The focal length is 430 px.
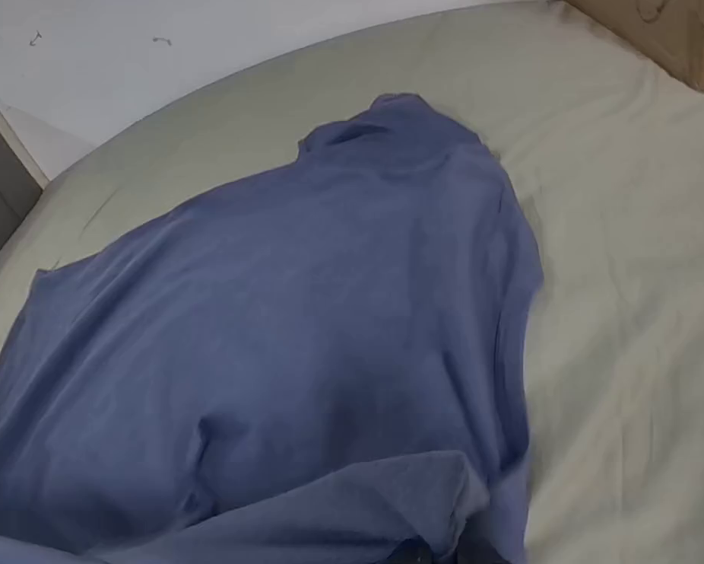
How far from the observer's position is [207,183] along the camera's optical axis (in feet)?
1.765

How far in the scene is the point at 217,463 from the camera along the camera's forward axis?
9.68 inches

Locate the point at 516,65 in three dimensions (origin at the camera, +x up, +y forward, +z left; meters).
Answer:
(0.302, 0.519, -0.204)

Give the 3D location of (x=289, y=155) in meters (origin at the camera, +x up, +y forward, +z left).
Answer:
(0.149, 0.504, 0.077)

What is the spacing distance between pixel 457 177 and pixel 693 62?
39.1 cm

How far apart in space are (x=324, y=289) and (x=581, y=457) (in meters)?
0.205

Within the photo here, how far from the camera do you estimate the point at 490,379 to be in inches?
8.54

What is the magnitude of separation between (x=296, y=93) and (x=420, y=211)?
0.453 m

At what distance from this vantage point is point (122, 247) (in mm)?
470

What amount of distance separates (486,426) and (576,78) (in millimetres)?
470

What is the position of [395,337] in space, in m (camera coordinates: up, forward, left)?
(-0.034, 0.260, -0.026)

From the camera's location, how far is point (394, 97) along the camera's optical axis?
45.4 cm

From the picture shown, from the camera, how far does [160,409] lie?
290mm

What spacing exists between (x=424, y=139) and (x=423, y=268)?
0.162m

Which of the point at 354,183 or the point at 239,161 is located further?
the point at 239,161

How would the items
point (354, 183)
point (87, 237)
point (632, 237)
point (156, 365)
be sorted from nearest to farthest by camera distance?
point (632, 237)
point (156, 365)
point (354, 183)
point (87, 237)

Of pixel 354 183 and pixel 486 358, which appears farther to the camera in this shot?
pixel 354 183

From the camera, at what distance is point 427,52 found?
645 mm

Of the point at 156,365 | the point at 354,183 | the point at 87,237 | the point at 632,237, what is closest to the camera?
the point at 632,237

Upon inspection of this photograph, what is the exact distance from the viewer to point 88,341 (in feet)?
1.249

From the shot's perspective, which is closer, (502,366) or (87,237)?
(502,366)

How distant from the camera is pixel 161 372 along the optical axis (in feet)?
1.030

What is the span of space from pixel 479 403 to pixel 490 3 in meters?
0.990
